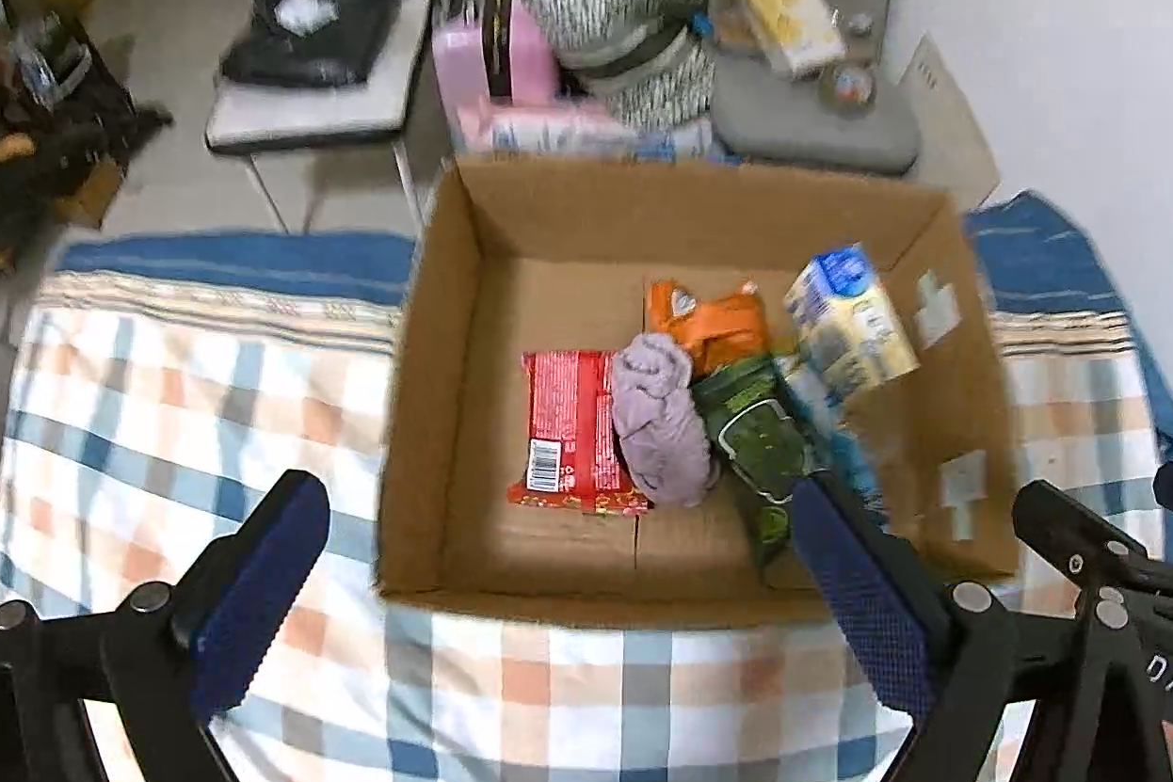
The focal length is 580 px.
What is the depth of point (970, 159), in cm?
79.0
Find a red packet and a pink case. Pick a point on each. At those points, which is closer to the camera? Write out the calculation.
Red packet: pixel (567, 429), depth ~ 35.1 cm
Pink case: pixel (495, 41), depth ~ 97.8 cm
Compare the depths: 35.1 < 97.8
Answer: red packet
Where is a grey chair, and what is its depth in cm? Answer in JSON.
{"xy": [803, 119], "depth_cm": 94.8}
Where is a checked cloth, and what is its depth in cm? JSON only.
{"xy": [552, 747], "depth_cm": 28.5}
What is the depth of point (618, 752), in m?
0.283
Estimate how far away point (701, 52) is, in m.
1.011
